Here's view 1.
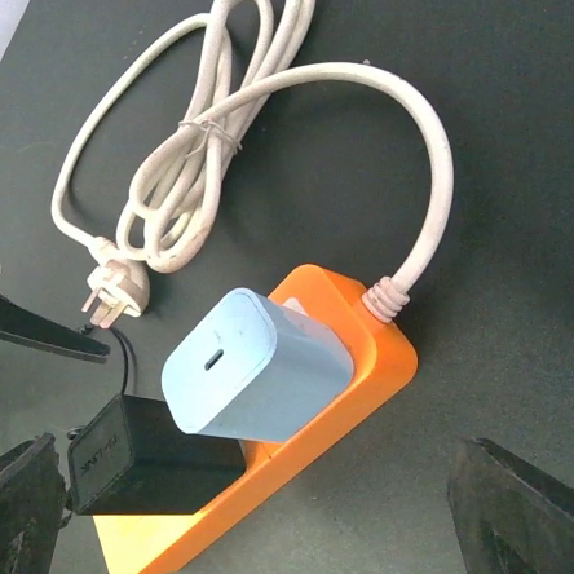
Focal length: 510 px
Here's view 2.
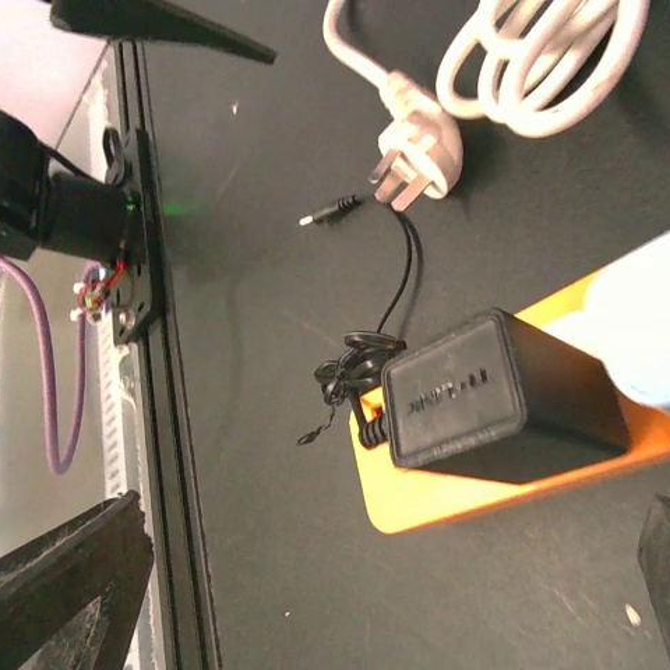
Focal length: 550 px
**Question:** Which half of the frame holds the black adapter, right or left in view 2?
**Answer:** right

